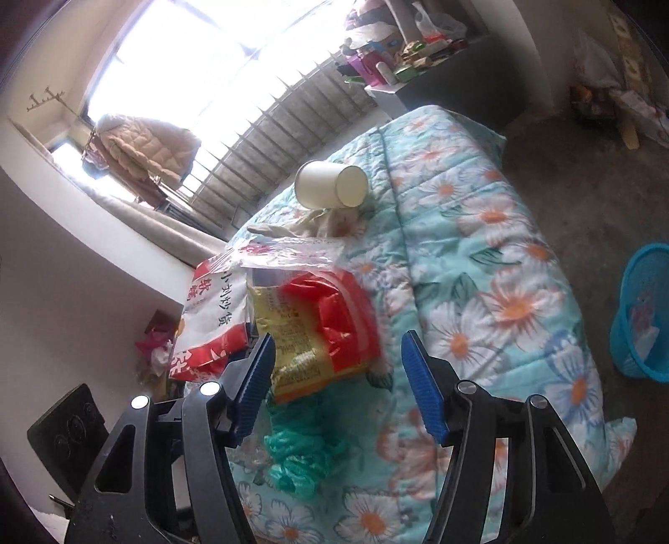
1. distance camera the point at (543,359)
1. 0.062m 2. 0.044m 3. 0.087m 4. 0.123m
4
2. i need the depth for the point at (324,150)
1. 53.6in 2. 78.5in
2
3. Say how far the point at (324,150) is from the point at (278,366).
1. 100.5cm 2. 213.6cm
2
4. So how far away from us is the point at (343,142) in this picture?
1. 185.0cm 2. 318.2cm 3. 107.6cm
1
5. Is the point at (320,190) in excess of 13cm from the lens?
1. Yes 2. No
1
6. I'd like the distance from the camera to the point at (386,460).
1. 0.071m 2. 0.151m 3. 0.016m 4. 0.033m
2
